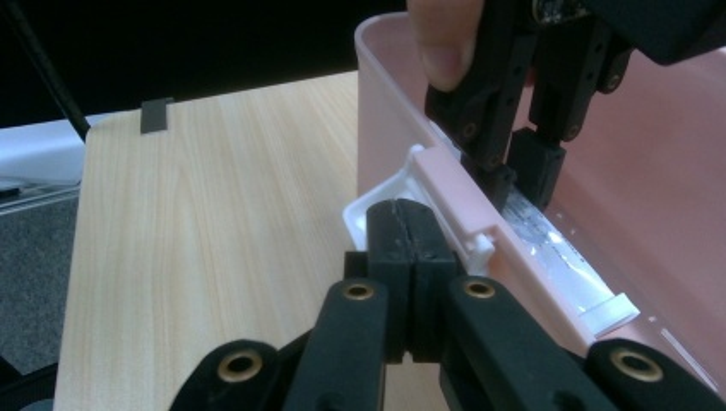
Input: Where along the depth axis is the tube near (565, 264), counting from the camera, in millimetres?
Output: 151 millimetres
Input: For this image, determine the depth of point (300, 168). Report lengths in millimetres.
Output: 284 millimetres
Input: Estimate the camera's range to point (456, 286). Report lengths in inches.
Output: 2.8 inches
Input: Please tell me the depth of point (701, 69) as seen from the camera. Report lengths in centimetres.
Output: 17.5 centimetres
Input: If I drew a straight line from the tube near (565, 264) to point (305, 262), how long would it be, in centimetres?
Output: 14.4 centimetres
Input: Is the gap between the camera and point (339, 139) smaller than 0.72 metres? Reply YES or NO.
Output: YES
